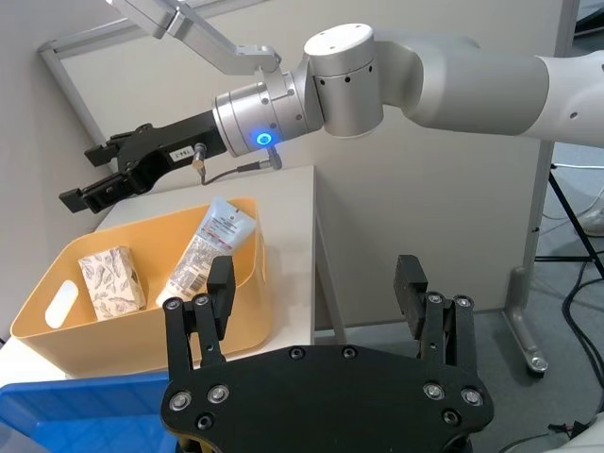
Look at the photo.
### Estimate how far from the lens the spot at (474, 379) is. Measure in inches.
4.4 in

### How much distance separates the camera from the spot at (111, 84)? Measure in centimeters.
76.4 cm

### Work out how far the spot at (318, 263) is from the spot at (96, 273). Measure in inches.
23.6 in

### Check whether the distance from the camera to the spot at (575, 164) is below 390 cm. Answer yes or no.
Yes

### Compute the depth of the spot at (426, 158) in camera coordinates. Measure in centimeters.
84.2 cm

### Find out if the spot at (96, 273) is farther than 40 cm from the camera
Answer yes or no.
Yes

